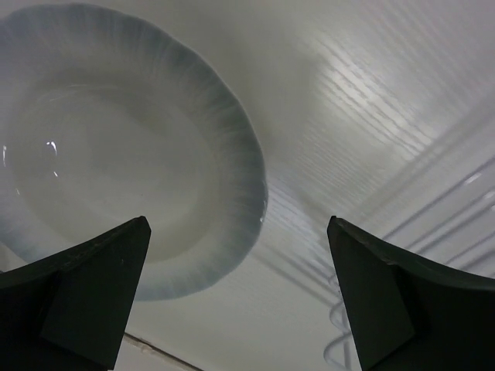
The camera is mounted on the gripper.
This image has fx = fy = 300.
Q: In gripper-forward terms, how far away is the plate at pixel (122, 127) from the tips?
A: Looking down the gripper's axis, the fingertips are behind the plate at pixel (122, 127) by 6.9 cm.
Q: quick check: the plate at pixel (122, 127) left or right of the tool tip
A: Relative to my fingers, the plate at pixel (122, 127) is on my left.
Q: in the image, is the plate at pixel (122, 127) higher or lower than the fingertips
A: The plate at pixel (122, 127) is higher in the image.
